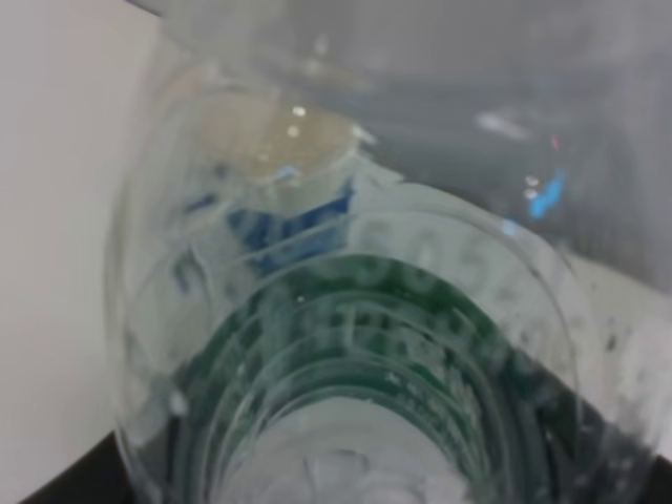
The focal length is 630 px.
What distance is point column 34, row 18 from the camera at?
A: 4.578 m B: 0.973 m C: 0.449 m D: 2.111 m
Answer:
C: 0.449 m
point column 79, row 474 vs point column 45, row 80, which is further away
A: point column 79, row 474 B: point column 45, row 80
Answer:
B: point column 45, row 80
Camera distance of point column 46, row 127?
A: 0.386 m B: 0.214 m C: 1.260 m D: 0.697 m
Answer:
A: 0.386 m
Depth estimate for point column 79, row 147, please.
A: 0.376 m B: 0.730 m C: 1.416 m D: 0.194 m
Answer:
A: 0.376 m
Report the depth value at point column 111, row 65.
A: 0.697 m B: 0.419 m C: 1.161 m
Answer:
B: 0.419 m
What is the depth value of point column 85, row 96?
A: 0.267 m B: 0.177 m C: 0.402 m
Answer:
C: 0.402 m
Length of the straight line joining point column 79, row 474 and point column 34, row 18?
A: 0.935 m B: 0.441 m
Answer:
B: 0.441 m
